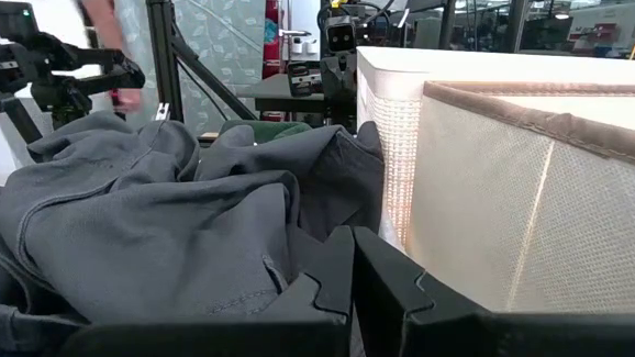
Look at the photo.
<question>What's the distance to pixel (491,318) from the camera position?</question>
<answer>3.6 cm or so.</answer>
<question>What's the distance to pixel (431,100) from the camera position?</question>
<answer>23.2 cm or so.</answer>
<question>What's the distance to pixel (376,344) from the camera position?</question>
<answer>7.7 cm or so.</answer>
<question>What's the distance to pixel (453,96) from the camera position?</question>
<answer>20.4 cm or so.</answer>
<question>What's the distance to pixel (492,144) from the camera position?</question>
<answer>17.6 cm or so.</answer>
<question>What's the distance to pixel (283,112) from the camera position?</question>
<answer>116.2 cm or so.</answer>
